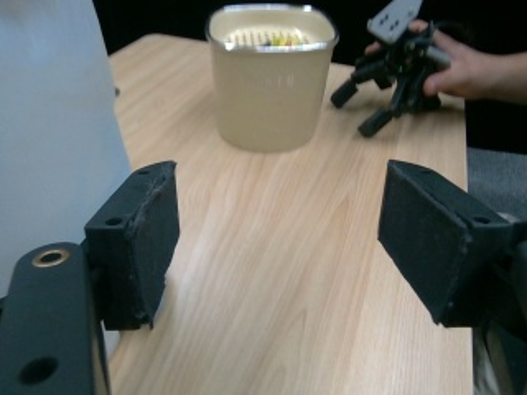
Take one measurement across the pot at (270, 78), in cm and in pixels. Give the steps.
Physical size ≈ 12.6 cm
Opposite edges: (213, 78), (326, 78)
Size in the image = 326 − 213 = 113 px
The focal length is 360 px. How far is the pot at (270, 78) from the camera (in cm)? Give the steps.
Depth = focal length × physical size / size in the image = 360 × 12.6 / 113 = 40.1 cm
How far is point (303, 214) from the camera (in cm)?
36.5
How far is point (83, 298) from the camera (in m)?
0.061
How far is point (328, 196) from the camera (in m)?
0.387
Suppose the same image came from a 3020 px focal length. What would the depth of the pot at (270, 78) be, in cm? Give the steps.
Depth = focal length × physical size / size in the image = 3020 × 12.6 / 113 = 336.7 cm
